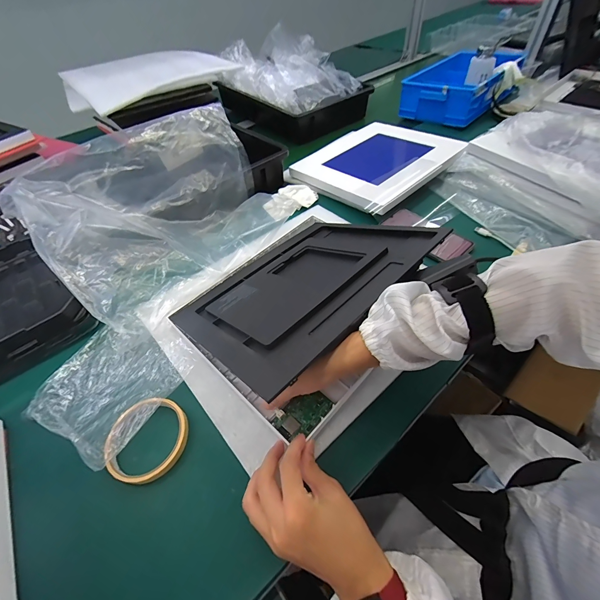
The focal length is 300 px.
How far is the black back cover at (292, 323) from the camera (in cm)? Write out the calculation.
Edges: (255, 393), (450, 229)
Actual span ≈ 33.1 cm
Span in pixels = sqrt((450 - 255)^2 + (393 - 229)^2) = 255 px
Distance from the camera = focal length * actual span / span in pixels = 300 * 33.1 / 255 = 38.9 cm
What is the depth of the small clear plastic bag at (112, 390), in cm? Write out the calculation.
Edges: (148, 332), (57, 435)
Actual span ≈ 17.6 cm
Span in pixels = sqrt((148 - 57)^2 + (435 - 332)^2) = 137 px
Distance from the camera = focal length * actual span / span in pixels = 300 * 17.6 / 137 = 38.5 cm
